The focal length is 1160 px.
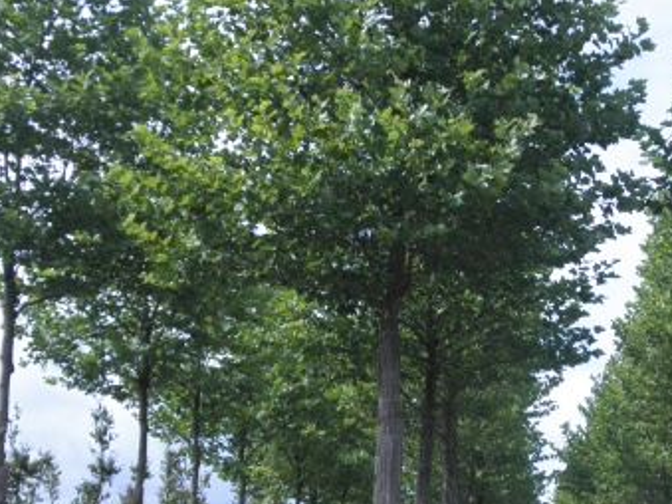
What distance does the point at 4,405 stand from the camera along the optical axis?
58.7ft

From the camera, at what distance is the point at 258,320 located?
21.7 metres

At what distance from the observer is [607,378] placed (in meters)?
39.0

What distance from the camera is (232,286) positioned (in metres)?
15.8

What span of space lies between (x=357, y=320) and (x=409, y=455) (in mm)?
11719

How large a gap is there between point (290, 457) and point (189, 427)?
5900mm

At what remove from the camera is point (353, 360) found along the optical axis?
1879cm

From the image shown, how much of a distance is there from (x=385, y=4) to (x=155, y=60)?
2970 millimetres

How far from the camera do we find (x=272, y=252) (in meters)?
14.6

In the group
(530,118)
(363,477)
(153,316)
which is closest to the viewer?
(530,118)

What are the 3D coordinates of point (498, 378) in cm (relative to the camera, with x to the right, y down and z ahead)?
(302, 234, 2130)

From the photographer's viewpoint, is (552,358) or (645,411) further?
(645,411)

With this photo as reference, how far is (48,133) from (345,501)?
859 inches

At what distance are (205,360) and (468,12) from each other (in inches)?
499

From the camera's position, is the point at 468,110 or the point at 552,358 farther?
the point at 552,358

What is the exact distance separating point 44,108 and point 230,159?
14.3ft

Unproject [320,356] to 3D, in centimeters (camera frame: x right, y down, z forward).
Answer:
(-24, 167, 1868)

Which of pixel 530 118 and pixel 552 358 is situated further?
pixel 552 358

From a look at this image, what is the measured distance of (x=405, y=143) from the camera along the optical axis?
12.9 m

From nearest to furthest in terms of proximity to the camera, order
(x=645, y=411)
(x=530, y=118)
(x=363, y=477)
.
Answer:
(x=530, y=118), (x=645, y=411), (x=363, y=477)

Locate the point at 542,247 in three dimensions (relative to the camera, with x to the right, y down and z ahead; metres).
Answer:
(2.59, -0.06, 14.42)

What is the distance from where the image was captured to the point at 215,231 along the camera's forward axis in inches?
565

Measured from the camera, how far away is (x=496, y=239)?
567 inches
